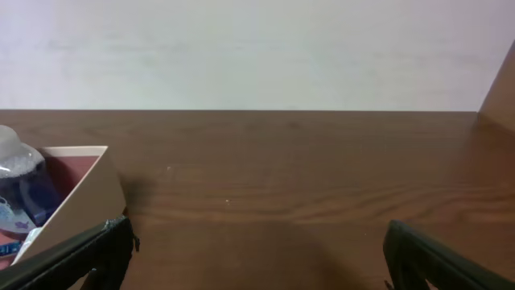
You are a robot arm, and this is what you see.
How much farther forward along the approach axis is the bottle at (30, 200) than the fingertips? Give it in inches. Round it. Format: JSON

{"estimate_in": 6}

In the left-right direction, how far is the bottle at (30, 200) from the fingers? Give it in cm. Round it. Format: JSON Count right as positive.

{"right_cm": -23}

